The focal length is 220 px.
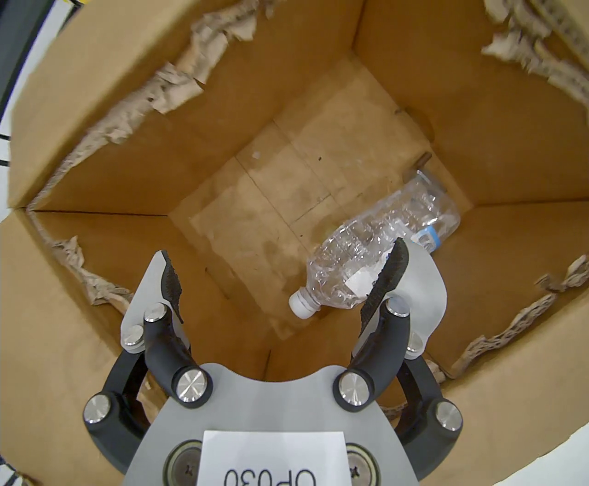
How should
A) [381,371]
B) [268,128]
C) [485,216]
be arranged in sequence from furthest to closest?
[268,128], [485,216], [381,371]

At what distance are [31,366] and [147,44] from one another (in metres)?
0.205

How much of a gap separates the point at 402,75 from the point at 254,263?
0.248 m

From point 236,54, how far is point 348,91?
15.2 centimetres

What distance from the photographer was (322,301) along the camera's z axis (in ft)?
0.753

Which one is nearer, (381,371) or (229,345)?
(381,371)

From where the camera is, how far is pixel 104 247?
171mm

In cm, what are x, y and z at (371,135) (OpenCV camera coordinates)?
(10.6, -11.5, 24.0)

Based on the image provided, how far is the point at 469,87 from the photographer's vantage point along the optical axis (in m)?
0.136

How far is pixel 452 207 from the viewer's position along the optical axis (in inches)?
7.93

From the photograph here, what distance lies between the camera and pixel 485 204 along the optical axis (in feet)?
0.645

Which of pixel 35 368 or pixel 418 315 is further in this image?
pixel 35 368

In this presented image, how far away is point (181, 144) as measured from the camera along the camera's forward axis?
0.186 meters

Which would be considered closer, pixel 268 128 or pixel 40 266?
pixel 40 266

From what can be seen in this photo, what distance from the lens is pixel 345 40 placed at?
0.202m

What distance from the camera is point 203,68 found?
12.9 centimetres

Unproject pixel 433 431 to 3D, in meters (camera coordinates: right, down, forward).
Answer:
(0.049, 0.059, 0.061)

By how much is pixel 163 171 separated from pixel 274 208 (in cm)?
12.0

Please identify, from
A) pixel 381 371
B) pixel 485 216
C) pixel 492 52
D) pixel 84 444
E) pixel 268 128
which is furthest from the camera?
pixel 268 128

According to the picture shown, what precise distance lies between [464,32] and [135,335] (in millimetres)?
232

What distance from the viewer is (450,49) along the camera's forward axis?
129 millimetres

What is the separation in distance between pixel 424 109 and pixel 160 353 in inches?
10.48

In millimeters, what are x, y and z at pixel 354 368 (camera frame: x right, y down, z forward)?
(22, 37, 61)
